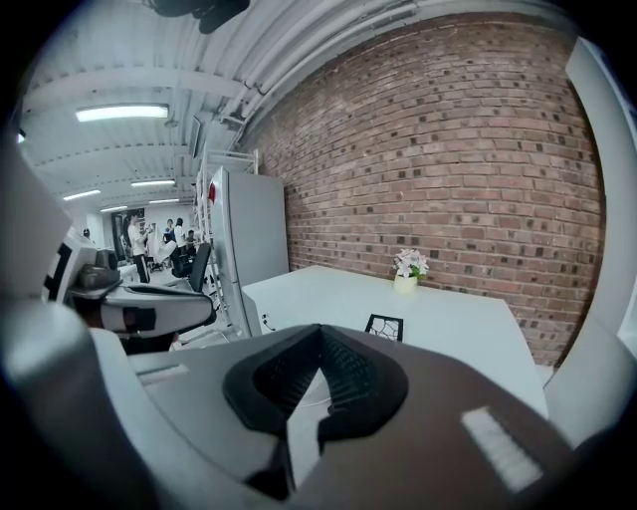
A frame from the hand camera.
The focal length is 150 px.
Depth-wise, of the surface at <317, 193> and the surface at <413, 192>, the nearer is the surface at <413, 192>.
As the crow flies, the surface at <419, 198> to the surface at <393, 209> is 14.5 cm.
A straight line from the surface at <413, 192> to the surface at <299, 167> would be 92.7 cm long.
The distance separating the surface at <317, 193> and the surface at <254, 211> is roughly 49.6 cm.
